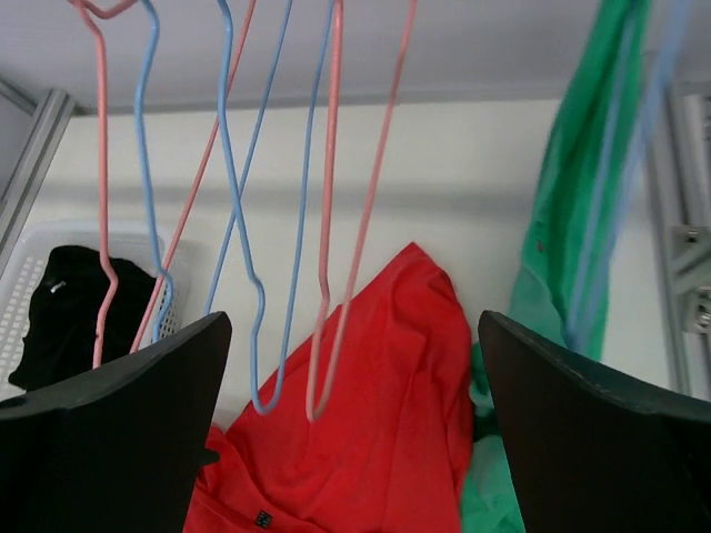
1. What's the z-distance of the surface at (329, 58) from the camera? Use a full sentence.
The range from the camera to the surface at (329, 58) is 639 millimeters.
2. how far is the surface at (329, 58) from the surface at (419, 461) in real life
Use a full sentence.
The distance from the surface at (419, 461) to the surface at (329, 58) is 557 millimeters.
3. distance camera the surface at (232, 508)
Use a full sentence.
The surface at (232, 508) is at a depth of 507 millimeters.
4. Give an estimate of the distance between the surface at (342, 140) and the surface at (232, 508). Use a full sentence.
A straight line from the surface at (342, 140) to the surface at (232, 508) would be 526 millimeters long.
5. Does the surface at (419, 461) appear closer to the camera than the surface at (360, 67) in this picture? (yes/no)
Yes.
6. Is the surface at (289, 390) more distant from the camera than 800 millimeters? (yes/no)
No.
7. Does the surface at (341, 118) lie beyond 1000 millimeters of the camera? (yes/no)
No.
